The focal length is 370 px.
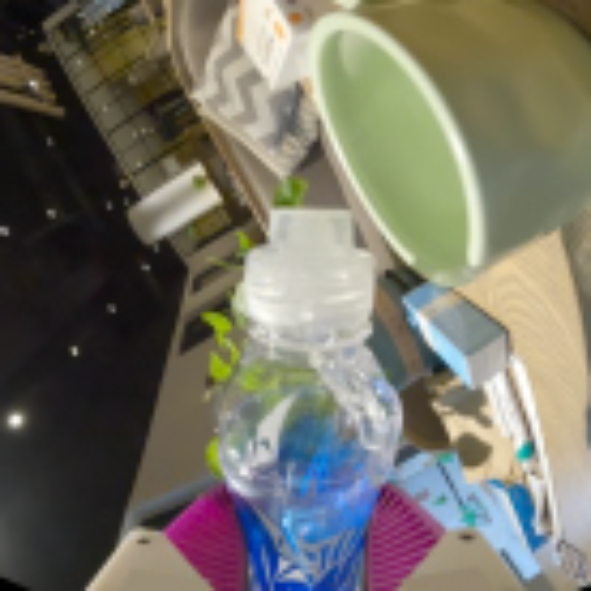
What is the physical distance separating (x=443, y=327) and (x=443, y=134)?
7.08 inches

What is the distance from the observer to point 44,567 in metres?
1.38

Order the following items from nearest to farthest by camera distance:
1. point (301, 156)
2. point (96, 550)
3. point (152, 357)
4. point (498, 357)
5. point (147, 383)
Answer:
point (498, 357) < point (301, 156) < point (96, 550) < point (147, 383) < point (152, 357)

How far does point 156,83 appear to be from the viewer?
5.17m

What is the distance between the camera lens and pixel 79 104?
188.99 inches

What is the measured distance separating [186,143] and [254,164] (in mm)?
5012

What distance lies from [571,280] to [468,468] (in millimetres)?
322

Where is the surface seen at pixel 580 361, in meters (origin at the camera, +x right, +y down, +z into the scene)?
(0.165, 0.034, 0.167)

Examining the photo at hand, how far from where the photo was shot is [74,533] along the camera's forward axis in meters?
1.72

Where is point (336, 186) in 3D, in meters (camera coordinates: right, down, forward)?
(0.148, -0.409, 1.348)

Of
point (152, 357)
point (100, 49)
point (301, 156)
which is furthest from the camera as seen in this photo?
point (100, 49)

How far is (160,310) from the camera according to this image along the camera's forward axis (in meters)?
5.12

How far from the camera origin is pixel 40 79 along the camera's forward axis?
14.057 ft

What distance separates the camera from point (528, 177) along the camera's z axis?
0.261 feet

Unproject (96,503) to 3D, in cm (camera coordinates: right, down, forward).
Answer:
(-139.2, 137.9, 199.9)

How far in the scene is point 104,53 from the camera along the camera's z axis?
4.81 meters

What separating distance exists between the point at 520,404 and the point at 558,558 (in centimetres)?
23.7

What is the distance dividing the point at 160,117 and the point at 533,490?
6.50m

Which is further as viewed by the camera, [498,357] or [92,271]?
[92,271]

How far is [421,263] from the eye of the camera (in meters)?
0.15

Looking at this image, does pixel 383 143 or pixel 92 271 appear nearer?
pixel 383 143

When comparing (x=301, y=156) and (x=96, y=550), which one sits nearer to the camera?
(x=301, y=156)

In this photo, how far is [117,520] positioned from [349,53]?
255.2 cm
